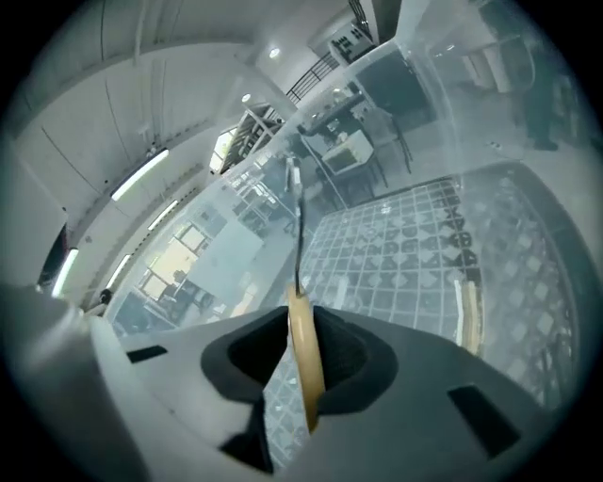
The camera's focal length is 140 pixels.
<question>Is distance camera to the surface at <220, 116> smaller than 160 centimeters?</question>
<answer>no</answer>
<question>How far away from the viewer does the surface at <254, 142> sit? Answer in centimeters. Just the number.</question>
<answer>200.9</answer>
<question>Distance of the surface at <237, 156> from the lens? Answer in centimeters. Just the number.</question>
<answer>242.5</answer>
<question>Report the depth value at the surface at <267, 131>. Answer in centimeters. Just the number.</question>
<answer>168.6</answer>
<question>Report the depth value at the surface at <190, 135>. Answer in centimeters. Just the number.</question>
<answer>201.3</answer>
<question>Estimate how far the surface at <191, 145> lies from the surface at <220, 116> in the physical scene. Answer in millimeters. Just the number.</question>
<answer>943</answer>
